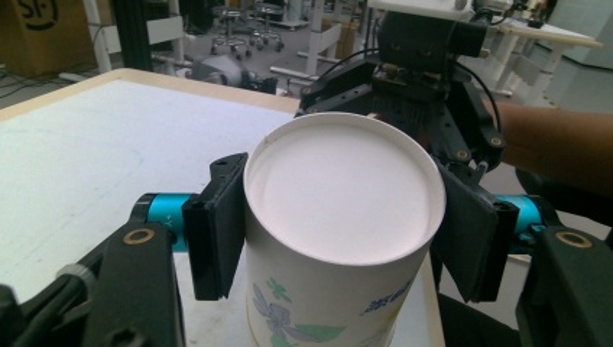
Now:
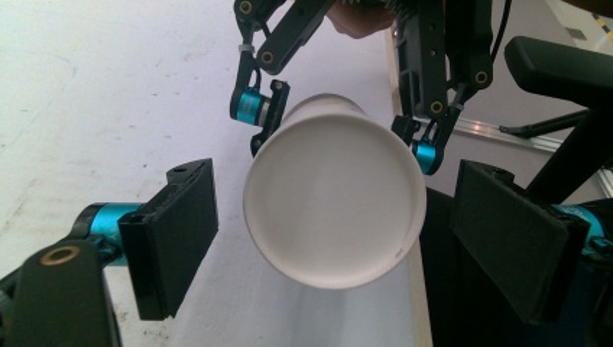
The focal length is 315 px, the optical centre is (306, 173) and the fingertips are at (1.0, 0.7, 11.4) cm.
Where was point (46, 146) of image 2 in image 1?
[107, 217]
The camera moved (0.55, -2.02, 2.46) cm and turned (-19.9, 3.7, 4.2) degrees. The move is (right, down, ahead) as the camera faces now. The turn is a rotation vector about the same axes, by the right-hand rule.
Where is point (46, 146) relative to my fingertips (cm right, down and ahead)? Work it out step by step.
Same point in image 1: (107, 217)
Lens distortion: small
With the camera's turn undone = (107, 217) rotated by (19.9, -3.7, -4.2) degrees = (76, 122)
Parallax in x = 76 − 46 = 30 px
Pixels from centre = 76 − 306 = -230 px
Depth = (focal length × move right − pixels from centre × move ahead) / parallax = (315 × 0.55 − (-230) × 2.46) / 30 = (173.25 − (-565.8)) / 30 = 739.05 / 30 = 24.6 cm
Right of the camera ≈ -20.5 cm
Down from the camera ≈ -2.1 cm
From the fingertips = (right, down, depth) − fingertips = (-20.5, -2.1, 24.6) − (1.0, 0.7, 11.4) = (-21.5, -2.8, 13.2) cm
Is that point where the fingertips would close? no
